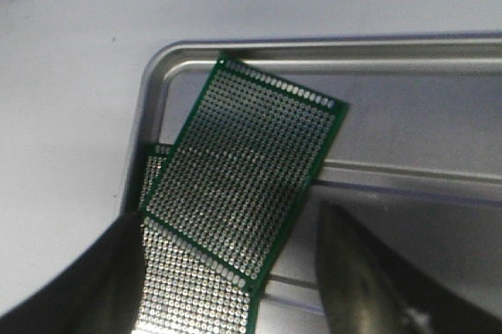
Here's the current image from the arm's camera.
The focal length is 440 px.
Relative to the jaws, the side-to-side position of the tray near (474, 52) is 8.8 cm right.
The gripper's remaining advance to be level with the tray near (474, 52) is 6.2 cm.
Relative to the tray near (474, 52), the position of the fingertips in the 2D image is lower.
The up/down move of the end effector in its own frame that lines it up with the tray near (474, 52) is 3.8 cm up.
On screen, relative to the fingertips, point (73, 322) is lower.
